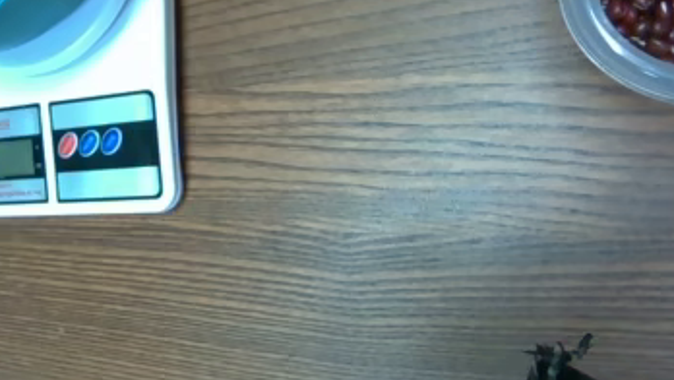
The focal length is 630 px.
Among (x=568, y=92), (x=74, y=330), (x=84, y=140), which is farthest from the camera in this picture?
(x=74, y=330)

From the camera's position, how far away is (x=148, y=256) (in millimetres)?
328

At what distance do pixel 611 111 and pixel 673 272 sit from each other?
2.60 inches

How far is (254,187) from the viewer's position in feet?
1.029

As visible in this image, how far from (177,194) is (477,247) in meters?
0.144

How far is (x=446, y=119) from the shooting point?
11.47 inches

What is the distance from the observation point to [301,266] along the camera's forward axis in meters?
0.307

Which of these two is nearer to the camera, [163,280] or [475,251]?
[475,251]

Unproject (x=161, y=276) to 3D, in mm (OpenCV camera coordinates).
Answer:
(-93, 46, 325)

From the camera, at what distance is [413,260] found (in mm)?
294

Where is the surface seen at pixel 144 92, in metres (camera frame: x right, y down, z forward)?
(-0.098, -0.050, 0.307)

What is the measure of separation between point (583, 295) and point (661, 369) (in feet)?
0.120

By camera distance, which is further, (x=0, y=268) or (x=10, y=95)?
(x=0, y=268)

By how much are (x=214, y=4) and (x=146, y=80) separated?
0.180 ft

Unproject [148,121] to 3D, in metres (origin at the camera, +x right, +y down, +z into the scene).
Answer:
(-0.095, -0.035, 0.307)

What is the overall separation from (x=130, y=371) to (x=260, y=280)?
92 millimetres

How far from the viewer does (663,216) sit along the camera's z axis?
27.1cm

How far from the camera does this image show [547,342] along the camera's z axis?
0.920 ft

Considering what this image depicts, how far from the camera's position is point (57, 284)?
1.121ft

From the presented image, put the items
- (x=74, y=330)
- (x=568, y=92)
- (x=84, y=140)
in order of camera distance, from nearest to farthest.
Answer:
(x=568, y=92) < (x=84, y=140) < (x=74, y=330)

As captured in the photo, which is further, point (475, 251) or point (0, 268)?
point (0, 268)

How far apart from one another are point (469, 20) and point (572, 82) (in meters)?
0.050

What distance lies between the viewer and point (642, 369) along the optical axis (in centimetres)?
27.2
